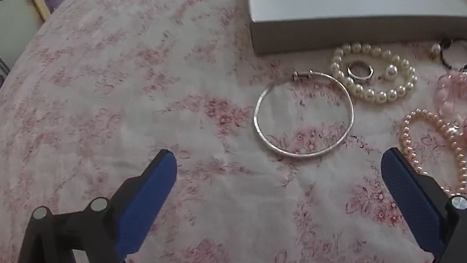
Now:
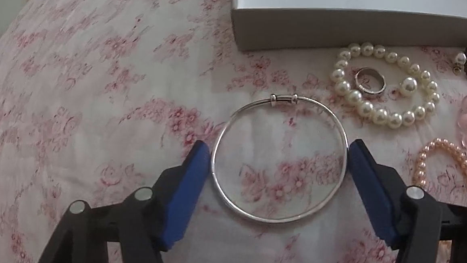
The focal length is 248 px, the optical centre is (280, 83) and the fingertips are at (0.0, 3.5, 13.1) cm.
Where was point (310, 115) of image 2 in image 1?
[315, 97]
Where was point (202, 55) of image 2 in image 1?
[226, 60]
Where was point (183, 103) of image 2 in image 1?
[215, 95]
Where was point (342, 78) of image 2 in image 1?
[337, 69]
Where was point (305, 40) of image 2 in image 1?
[307, 43]
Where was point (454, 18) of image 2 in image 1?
[433, 16]
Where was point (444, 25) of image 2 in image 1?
[424, 23]
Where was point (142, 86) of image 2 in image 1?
[179, 86]
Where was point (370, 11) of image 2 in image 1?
[361, 17]
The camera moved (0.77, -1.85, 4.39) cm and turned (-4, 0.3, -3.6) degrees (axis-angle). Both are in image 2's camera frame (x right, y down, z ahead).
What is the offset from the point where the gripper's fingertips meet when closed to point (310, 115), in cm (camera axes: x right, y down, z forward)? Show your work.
In image 1: (315, 97)
Lens distortion: small
Without the rotation = (315, 97) rotated by (4, -0.3, 3.6) degrees = (313, 82)
Shift in y = 82 - 115 = -33 px
Pixels from centre = 82 - 83 = -1 px
Depth = (focal length * move down - pixels from centre * move ahead) / shift = (248 * (-1.85) - (-1) * 4.39) / (-33) = (-458.8 - (-4.39)) / (-33) = -454.41 / (-33) = 13.8 cm
Right of the camera = (x - centre x) * depth / focal length = (310 - 280) * 13.8 / 248 = 1.7 cm
Down from the camera = (y - centre y) * depth / focal length = (115 - 83) * 13.8 / 248 = 1.8 cm
From the fingertips = (right, down, depth) - fingertips = (1.7, 1.8, 13.8) - (0.0, 3.5, 13.1) = (1.7, -1.7, 0.7) cm
Would closing now pinch that exact spot? maybe
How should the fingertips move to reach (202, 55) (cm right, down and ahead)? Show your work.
In image 1: (226, 60)
Lens distortion: too large to triangulate
Estimated depth ~ 16.3 cm
Right of the camera ~ -5.3 cm
Down from the camera ~ -1.9 cm
From the fingertips = (right, down, depth) - fingertips = (-5.3, -1.9, 16.3) - (0.0, 3.5, 13.1) = (-5.3, -5.4, 3.2) cm
Would closing now pinch that exact spot? no
